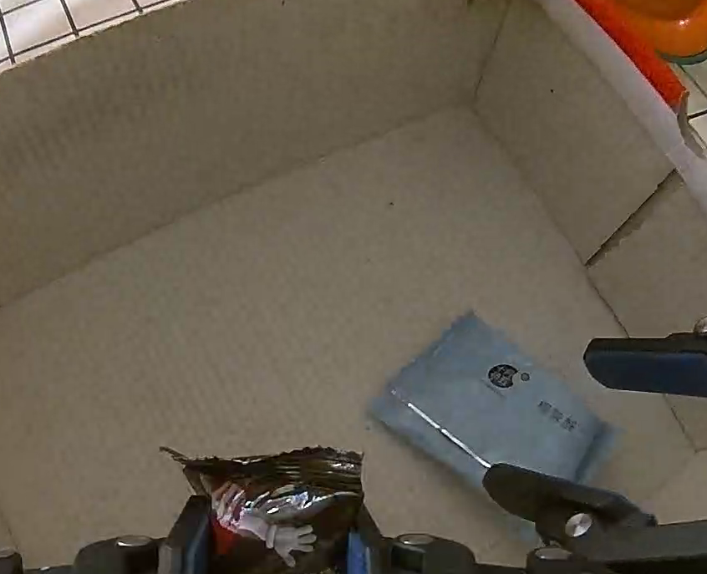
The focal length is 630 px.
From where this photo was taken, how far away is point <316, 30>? about 207 millimeters
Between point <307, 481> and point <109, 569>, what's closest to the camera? point <109, 569>
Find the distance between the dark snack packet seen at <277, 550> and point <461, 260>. about 168 millimeters
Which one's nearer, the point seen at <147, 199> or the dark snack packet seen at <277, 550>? the dark snack packet
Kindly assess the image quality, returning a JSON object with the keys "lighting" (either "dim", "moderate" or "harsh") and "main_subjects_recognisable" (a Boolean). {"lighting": "moderate", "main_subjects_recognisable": true}
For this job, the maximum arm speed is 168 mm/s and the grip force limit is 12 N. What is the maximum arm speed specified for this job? 168 mm/s
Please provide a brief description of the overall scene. The view looks down into an open cardboard box with a plain, mostly empty floor. A dark, shiny packet is positioned between gripper fingers at the bottom edge, and a blue-grey packet lies towards the lower right, near further dark gripper parts. Beyond the rim of the box, a surface with a grid of dark lines and a bright orange object are partly visible.
